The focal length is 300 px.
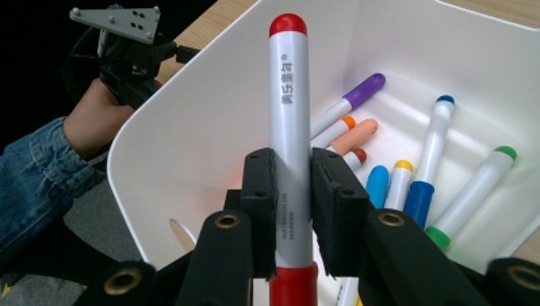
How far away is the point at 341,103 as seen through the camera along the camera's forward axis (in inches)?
11.21

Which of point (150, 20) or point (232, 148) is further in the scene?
point (150, 20)

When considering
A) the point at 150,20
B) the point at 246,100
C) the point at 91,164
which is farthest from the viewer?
the point at 91,164

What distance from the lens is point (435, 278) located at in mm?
52

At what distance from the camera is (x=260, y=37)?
0.209 metres

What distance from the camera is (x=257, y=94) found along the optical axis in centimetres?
23.8

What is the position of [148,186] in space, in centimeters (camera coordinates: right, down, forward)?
(-8.0, 2.2, 19.3)

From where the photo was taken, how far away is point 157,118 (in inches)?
7.58

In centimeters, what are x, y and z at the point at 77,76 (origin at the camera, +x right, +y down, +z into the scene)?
(-22.1, -8.8, 33.3)

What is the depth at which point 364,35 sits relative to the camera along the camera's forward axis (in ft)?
0.871

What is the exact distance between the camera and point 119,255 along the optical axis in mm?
1017

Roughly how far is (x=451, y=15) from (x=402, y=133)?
100 millimetres

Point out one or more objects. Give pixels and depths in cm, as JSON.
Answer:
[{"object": "white bin", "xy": [183, 145], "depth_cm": 21.8}, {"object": "red cap", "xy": [288, 25], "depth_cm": 9.7}]

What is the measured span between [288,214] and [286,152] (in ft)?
0.064

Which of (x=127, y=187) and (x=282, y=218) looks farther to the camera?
(x=127, y=187)

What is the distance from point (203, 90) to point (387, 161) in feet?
0.558

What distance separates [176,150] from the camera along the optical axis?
0.215 m

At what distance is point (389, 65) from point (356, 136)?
8.1cm
